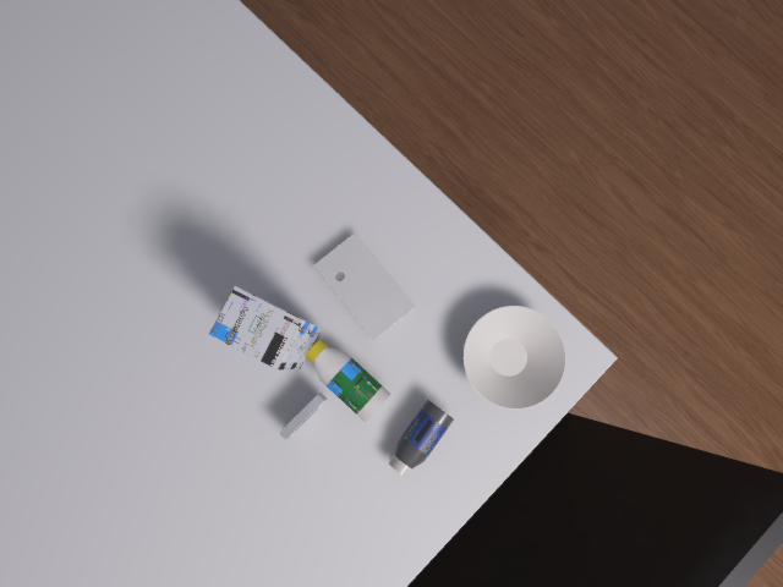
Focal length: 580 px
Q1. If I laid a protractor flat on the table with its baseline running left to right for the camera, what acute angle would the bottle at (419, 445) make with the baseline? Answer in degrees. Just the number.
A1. 54

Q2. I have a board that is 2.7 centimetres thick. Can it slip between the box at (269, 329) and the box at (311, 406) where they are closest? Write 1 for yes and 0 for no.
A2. 1

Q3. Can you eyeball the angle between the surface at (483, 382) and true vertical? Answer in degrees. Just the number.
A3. 45

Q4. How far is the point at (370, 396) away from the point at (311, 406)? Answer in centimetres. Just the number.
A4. 7.4

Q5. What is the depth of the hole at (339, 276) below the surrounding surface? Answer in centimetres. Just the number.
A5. 0.7

